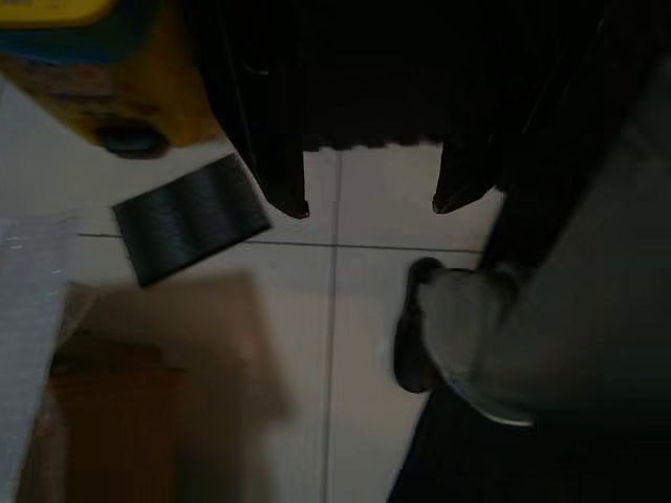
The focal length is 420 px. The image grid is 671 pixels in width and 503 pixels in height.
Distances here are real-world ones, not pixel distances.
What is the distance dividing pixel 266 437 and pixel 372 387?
15.7 centimetres

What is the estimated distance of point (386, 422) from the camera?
1.843 ft

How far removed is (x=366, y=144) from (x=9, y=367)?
518 mm

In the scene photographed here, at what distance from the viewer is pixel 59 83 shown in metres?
0.457

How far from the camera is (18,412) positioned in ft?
0.797

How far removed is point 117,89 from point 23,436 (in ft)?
1.249

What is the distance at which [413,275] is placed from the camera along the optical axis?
592mm

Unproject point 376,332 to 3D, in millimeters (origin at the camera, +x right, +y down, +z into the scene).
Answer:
(58, 103, 583)

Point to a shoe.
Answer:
[413, 341]

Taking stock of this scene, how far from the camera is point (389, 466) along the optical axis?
0.552 m

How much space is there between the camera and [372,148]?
632 mm

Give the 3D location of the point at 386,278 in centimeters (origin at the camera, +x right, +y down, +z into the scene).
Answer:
(7.3, 2.7, 59.7)

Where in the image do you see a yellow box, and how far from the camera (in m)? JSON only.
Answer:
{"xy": [104, 72], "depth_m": 0.438}

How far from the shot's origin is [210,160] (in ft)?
2.028

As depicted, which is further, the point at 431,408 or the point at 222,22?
the point at 431,408

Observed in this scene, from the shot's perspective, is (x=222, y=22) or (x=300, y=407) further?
(x=300, y=407)

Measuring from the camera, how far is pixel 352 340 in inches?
22.86

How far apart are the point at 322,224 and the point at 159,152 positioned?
268mm
